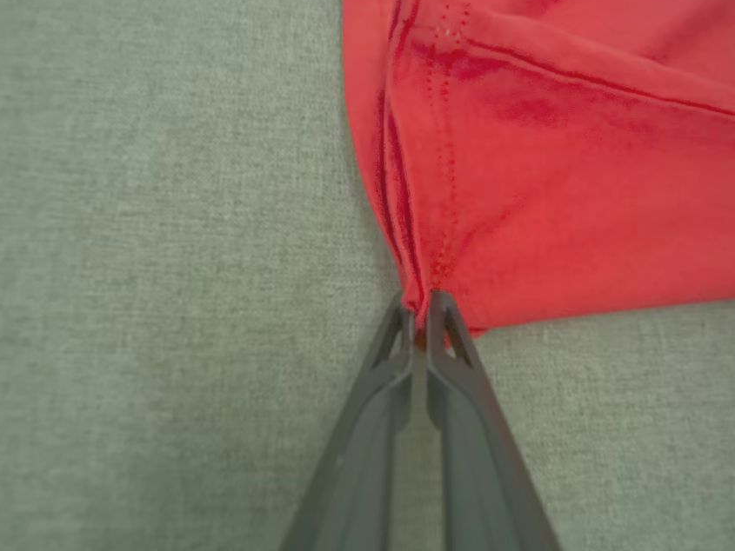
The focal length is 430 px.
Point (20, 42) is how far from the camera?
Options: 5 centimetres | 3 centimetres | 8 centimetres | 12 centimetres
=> 12 centimetres
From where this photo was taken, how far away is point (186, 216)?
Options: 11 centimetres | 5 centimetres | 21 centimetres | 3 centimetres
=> 11 centimetres
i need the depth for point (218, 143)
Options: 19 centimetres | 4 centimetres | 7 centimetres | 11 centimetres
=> 11 centimetres
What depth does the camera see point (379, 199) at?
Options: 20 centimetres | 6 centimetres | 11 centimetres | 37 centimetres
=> 11 centimetres
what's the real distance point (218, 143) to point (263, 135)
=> 1 centimetre
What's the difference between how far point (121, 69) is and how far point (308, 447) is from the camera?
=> 3 centimetres
